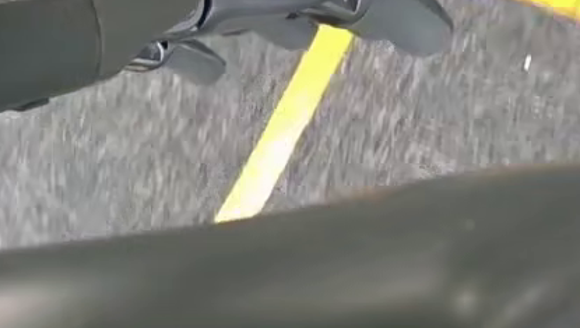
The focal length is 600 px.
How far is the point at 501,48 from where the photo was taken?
1.727 ft

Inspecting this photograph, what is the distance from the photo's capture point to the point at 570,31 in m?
0.512

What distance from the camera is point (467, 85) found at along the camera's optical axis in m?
0.531

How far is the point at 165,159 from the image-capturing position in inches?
24.14

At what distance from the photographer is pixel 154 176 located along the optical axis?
615mm

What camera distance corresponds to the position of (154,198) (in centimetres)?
61.2

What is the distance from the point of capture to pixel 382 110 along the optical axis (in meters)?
0.551

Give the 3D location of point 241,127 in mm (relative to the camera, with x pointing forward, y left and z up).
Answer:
(593, 48, 35)

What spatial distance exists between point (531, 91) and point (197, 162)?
1.041 feet

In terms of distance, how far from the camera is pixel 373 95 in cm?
55.5

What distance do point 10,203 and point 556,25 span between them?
1.912 ft

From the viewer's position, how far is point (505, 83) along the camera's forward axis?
0.522m

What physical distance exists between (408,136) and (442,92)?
0.048 metres

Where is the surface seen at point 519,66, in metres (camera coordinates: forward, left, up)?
(0.521, -0.198, 0.084)

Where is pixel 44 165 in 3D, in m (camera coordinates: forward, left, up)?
(0.661, 0.269, -0.002)

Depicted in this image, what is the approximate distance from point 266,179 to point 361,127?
10.4cm

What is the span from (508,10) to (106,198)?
0.430 m
